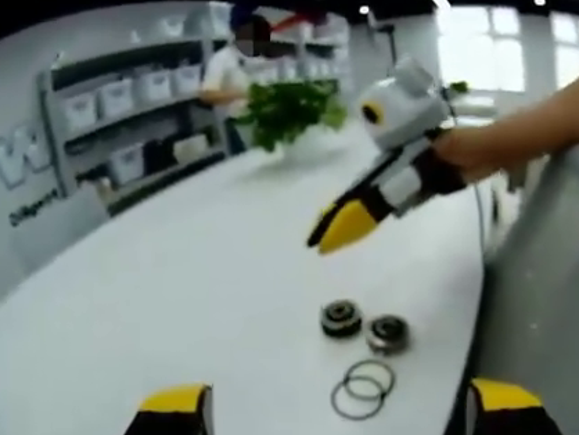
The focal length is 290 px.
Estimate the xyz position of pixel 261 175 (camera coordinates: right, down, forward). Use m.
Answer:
(-0.097, -0.143, 0.986)

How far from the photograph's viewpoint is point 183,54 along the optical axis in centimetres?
241.6

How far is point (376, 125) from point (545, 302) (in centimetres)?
23.4

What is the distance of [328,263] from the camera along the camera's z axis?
1.330ft

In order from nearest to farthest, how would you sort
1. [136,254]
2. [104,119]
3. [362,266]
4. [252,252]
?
[362,266] < [252,252] < [136,254] < [104,119]

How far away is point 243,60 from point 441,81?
3.926 meters

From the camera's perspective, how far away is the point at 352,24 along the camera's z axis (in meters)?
4.425

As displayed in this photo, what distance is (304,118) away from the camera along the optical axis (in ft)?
2.884

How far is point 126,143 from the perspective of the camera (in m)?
2.409

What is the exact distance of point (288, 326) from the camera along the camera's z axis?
1.013 ft

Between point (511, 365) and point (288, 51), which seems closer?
point (511, 365)

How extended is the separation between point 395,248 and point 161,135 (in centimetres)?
284.4

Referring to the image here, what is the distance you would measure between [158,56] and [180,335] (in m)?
2.707

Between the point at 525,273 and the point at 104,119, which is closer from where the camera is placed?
the point at 525,273

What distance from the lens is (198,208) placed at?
80.9cm

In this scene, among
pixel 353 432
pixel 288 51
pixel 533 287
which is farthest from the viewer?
pixel 288 51

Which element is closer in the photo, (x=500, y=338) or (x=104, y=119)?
(x=500, y=338)

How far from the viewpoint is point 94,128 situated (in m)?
1.721

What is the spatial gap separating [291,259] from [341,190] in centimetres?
29.0

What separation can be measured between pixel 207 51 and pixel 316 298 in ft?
8.559

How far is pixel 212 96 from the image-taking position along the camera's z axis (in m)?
1.612

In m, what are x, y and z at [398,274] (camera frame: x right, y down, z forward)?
(0.136, 0.071, 0.346)

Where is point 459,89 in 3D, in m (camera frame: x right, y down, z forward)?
(2.136, -1.770, 3.150)
